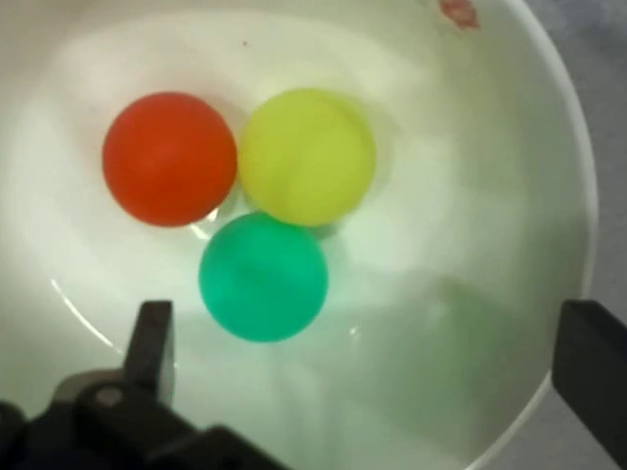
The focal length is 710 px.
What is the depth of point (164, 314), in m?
0.147
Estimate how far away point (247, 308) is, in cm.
21.7
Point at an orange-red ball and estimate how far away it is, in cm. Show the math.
Position in the image: (170, 160)
Opposite edges: (101, 159), (236, 159)
Size in the image = 236 - 101 = 135 px
Real size ≈ 4.0 cm
Distance = focal length · real size / size in the image = 710 · 4.0 / 135 = 21.0 cm
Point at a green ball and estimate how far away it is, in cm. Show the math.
Position in the image: (265, 279)
Opposite edges: (202, 257), (323, 304)
Size in the image = √((323 - 202)² + (304 - 257)²) = 130 px
Real size ≈ 4.0 cm
Distance = focal length · real size / size in the image = 710 · 4.0 / 130 = 21.8 cm
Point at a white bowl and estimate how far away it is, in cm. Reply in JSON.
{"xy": [578, 144], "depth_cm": 15.4}
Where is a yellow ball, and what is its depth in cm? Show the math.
Position in the image: (307, 157)
Opposite edges: (238, 158), (377, 158)
Size in the image = 377 - 238 = 139 px
Real size ≈ 4.0 cm
Distance = focal length · real size / size in the image = 710 · 4.0 / 139 = 20.4 cm
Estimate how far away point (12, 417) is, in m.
0.110
